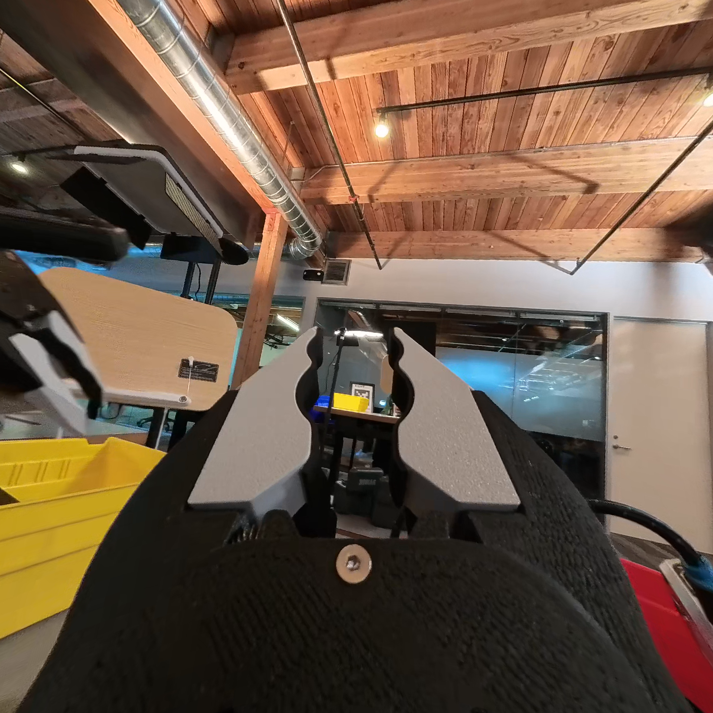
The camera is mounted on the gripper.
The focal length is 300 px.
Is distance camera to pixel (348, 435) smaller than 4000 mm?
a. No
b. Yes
b
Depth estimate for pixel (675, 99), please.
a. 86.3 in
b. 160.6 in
a
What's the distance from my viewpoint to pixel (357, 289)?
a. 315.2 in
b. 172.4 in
b
